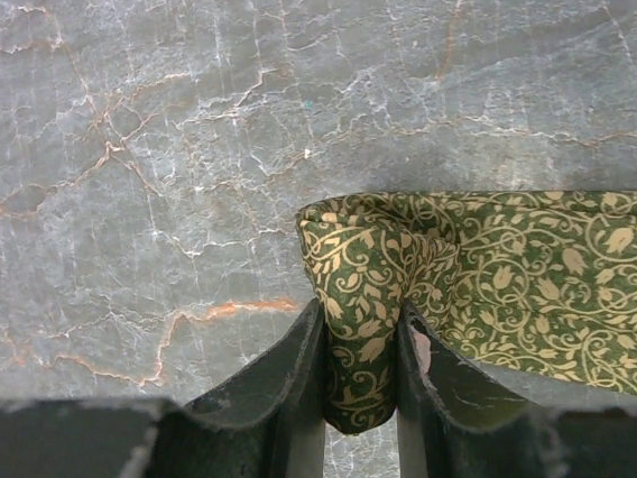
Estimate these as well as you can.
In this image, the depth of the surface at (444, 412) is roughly 3 in.
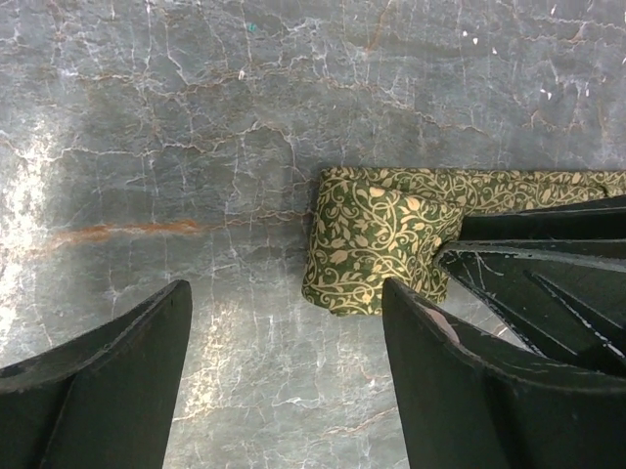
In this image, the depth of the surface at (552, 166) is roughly 10 in.
